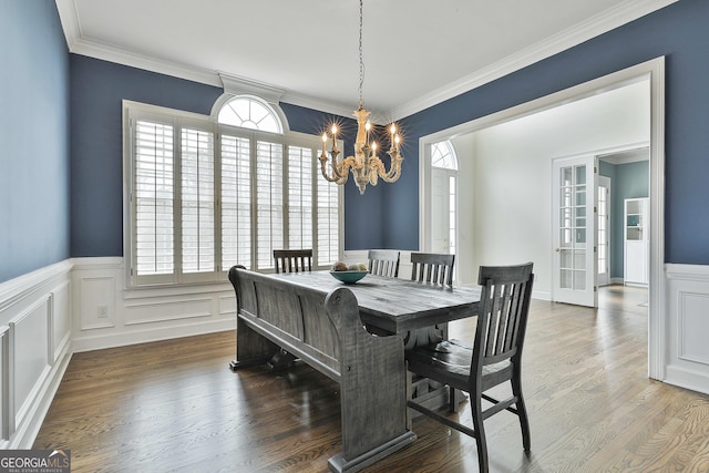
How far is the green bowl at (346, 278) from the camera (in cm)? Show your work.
Edge pixels: (330, 274), (367, 274)
Real size ≈ 28.9 cm
Size in pixels = 367 - 330 = 37 px
Focal length ≈ 360 px
Depth = focal length · real size / size in pixels = 360 · 28.9 / 37 = 281.2 cm
